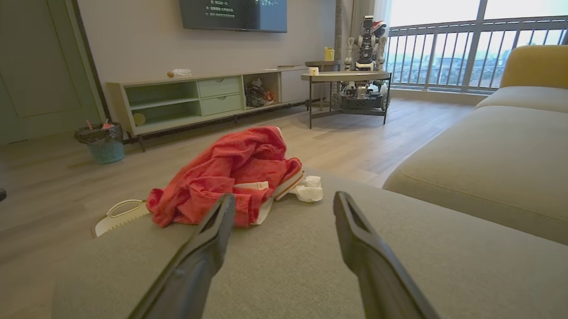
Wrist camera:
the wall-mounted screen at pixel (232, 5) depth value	217 cm
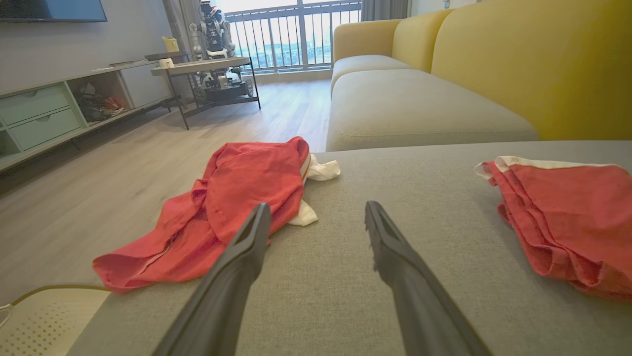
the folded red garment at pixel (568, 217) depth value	20 cm
